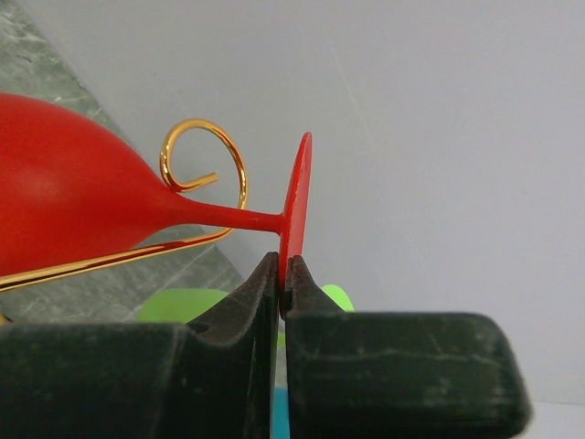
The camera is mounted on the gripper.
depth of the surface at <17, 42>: 15 inches
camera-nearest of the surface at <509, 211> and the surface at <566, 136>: The surface at <566, 136>
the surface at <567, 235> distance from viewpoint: 14 inches
